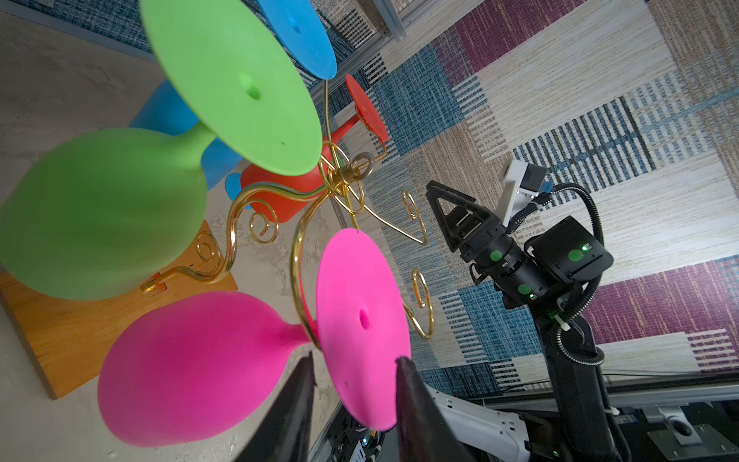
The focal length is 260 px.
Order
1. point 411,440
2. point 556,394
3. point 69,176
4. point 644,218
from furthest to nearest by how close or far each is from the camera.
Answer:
point 644,218 > point 556,394 > point 69,176 > point 411,440

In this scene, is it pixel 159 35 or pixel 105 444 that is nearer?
pixel 159 35

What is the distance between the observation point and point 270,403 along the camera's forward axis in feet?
1.378

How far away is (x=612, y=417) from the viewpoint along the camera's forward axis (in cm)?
36.0

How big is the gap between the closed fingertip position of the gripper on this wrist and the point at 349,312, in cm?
2.1

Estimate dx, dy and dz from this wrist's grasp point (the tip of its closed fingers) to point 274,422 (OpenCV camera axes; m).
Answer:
(-0.019, -0.005, -0.030)

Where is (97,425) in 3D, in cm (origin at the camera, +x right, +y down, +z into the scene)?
(-26.2, 19.4, 26.4)

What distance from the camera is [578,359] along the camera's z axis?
33.9cm

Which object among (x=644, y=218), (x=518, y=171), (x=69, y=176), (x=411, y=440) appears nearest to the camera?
(x=411, y=440)

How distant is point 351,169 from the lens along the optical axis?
0.616 ft

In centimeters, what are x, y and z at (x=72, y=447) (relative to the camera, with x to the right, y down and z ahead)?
(-26.9, 20.1, 24.7)

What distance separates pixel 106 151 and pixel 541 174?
0.422 m

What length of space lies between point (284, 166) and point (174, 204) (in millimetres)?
77

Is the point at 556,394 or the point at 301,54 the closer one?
the point at 301,54

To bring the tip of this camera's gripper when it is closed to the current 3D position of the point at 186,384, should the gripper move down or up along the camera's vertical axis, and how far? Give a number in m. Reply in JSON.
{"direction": "down", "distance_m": 0.023}

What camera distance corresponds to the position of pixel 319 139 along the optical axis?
13.0 cm

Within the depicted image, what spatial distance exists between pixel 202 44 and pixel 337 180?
115 mm

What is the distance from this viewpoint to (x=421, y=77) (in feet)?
2.328

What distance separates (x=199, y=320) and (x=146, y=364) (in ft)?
0.105

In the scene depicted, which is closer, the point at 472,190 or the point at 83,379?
the point at 83,379

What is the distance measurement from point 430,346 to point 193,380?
2.667ft

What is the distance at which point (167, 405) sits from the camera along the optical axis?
12.9 cm

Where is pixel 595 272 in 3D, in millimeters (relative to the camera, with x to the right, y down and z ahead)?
(301, 57, 323)

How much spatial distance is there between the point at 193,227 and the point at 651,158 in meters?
0.813

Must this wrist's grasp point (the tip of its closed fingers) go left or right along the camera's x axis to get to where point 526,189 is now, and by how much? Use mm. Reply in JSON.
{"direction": "right", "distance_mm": 230}

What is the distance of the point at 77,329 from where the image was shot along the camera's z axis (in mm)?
262

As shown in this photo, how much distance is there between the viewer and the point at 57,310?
10.01 inches
